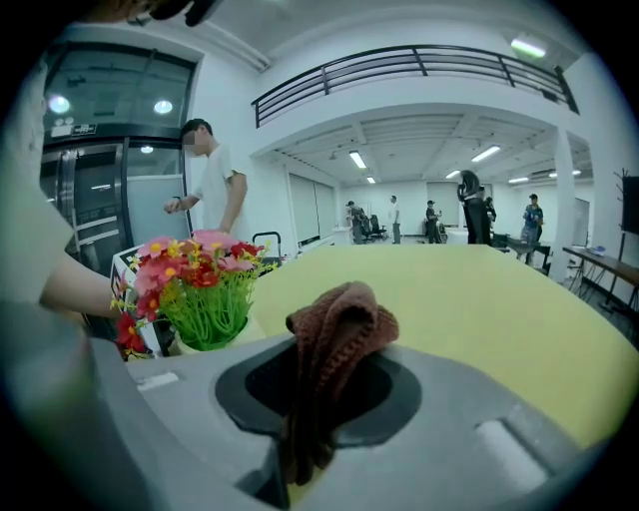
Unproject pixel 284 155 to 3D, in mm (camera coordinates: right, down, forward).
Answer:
(-902, -2494, 3202)

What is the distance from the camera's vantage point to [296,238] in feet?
13.053

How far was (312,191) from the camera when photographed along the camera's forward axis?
4.841m

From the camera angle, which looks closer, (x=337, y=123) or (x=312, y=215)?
(x=337, y=123)

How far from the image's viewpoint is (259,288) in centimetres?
45.9

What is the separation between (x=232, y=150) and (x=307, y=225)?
2.947m

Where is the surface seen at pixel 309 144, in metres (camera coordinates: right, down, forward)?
(-0.265, -2.461, 2.814)

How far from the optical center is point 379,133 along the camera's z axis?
2415mm

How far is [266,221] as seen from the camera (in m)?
3.034

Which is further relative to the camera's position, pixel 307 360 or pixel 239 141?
pixel 239 141

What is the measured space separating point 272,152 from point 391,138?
2629 millimetres

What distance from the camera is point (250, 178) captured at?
8.395ft

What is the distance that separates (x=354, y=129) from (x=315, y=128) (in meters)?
0.733

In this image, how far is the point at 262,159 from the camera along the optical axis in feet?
9.003

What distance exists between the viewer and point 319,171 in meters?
4.771

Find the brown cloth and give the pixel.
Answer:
[339,320]

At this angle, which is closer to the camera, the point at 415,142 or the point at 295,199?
the point at 415,142

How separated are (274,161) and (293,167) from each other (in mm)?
697
